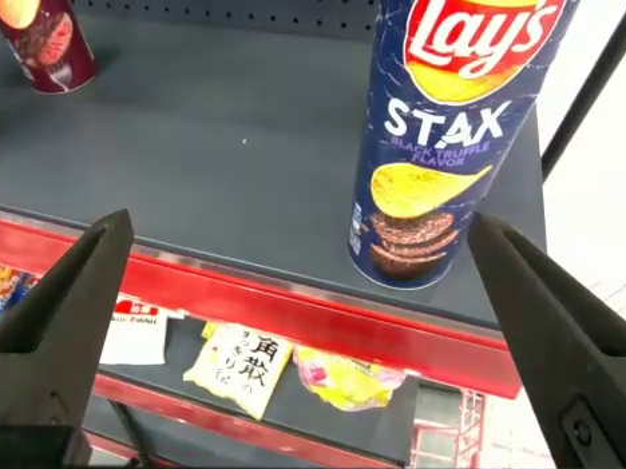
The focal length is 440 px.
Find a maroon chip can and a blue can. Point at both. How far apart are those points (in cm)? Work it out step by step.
Maroon chip can: at (39, 26), depth: about 36.6 cm
Blue can: at (463, 51), depth: about 14.1 cm
Offset in the image plane: about 27.8 cm
Depth offset = 36.6 - 14.1 = 22.5 cm
Straight-line distance = sqrt(offset in the image plane^2 + depth offset^2) = sqrt(27.8^2 + 22.5^2) = 35.8 cm
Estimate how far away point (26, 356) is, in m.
0.075
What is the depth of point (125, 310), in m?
0.693
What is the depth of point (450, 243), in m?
0.228
